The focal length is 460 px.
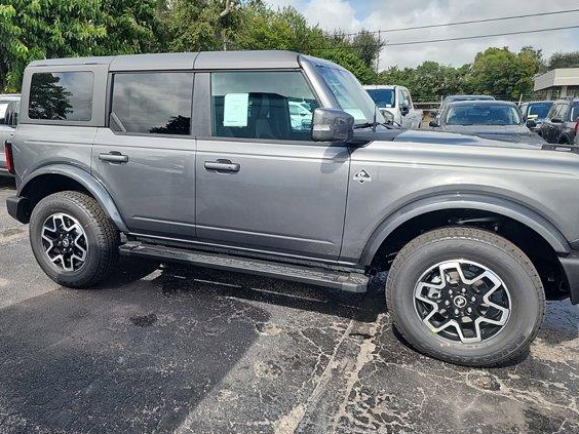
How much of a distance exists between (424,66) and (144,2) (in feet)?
207

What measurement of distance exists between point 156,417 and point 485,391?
1.94m

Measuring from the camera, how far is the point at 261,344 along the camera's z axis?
3.27 metres

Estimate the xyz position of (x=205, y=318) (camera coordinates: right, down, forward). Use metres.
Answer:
(-0.67, 0.81, 3.62)

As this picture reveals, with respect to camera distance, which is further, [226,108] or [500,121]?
[500,121]

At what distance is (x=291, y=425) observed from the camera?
2457mm

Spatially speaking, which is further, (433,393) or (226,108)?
(226,108)

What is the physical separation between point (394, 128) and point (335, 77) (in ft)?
2.25

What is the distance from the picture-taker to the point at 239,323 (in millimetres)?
3553

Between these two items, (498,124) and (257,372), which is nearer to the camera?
(257,372)

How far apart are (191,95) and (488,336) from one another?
2756 mm

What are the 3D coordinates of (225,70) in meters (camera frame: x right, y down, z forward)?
(-0.49, -1.12, 3.47)

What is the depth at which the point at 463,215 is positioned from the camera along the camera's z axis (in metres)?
3.15

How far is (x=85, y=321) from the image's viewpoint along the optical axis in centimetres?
353

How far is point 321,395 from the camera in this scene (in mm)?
2722

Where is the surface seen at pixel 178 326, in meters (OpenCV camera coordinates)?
(-0.86, 0.85, 3.49)

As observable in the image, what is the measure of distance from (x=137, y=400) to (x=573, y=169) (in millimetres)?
2886

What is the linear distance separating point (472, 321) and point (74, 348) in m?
2.72

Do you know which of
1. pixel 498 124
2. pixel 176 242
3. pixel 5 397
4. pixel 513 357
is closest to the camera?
pixel 5 397

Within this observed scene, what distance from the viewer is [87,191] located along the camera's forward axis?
13.4 ft

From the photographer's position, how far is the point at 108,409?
8.26ft

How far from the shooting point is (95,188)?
387 cm

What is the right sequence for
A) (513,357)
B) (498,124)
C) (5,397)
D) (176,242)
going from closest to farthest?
(5,397) → (513,357) → (176,242) → (498,124)
